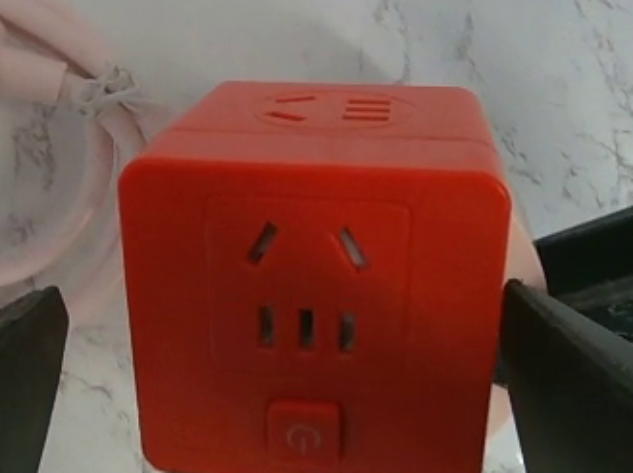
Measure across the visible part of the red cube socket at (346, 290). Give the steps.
Actual size ≈ 5.7 cm
Opposite edges: (128, 284), (500, 295)
Apparent size = √((500 - 128)² + (295 - 284)²) = 372 px
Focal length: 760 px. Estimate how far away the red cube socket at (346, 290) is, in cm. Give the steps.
Depth = focal length × actual size / apparent size = 760 × 5.7 / 372 = 11.6 cm
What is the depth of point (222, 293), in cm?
11.8
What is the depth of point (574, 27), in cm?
27.7
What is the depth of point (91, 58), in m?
0.20
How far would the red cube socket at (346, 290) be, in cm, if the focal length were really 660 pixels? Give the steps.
Depth = focal length × actual size / apparent size = 660 × 5.7 / 372 = 10.1 cm
